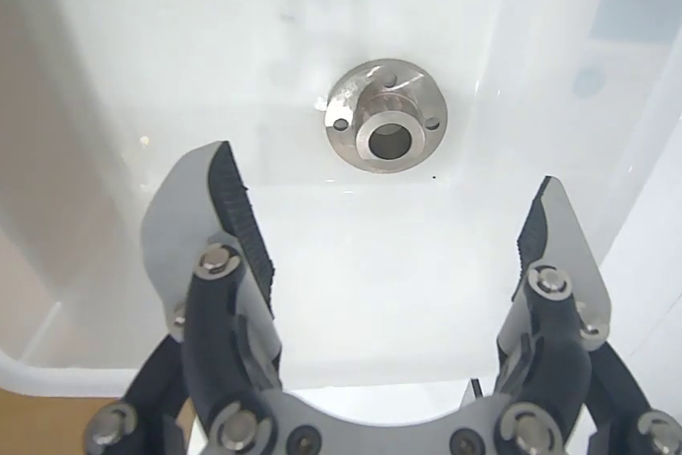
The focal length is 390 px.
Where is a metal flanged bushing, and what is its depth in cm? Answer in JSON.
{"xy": [385, 118], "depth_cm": 15.5}
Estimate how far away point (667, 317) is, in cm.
151.4
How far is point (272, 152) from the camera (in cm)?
18.8
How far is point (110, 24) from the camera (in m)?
0.146
